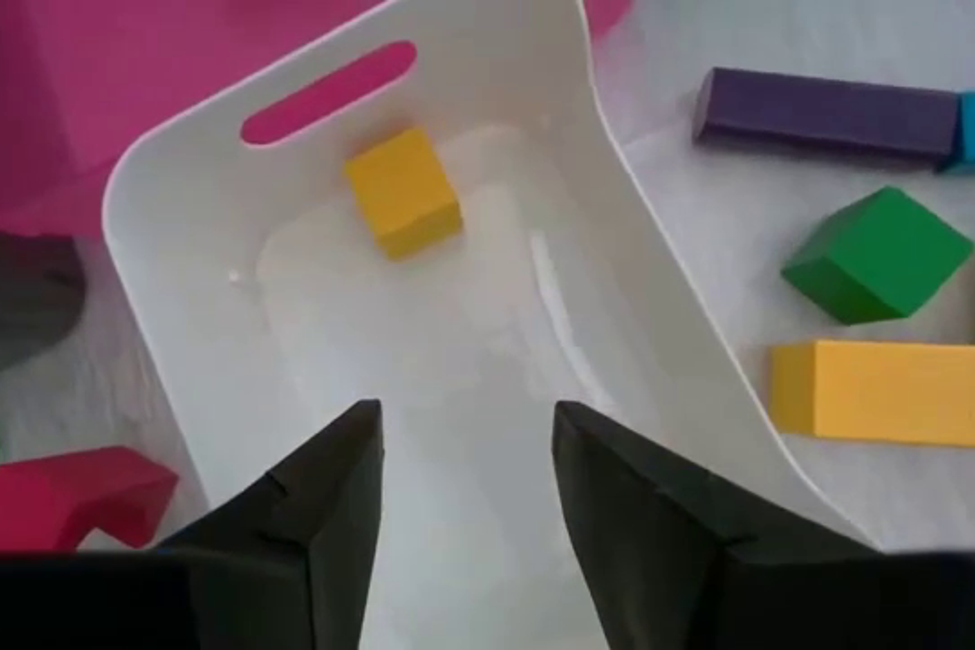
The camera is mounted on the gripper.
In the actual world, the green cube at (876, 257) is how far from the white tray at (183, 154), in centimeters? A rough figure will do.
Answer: 21 centimeters
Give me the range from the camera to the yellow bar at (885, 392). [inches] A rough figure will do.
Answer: 7 inches
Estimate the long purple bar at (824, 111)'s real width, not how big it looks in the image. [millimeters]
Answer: 24 millimeters
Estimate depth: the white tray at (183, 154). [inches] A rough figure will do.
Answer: 7 inches
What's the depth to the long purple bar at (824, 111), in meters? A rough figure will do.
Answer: 0.20 meters
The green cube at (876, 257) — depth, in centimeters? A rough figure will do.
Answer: 18 centimeters
